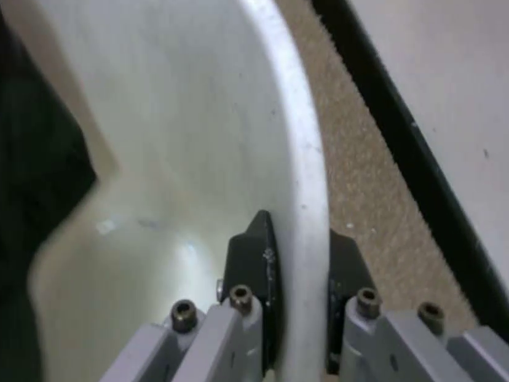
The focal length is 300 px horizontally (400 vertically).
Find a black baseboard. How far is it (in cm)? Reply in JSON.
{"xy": [469, 262], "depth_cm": 39.4}
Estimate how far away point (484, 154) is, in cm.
33.6
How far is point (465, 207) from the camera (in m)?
0.378
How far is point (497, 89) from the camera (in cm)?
30.3
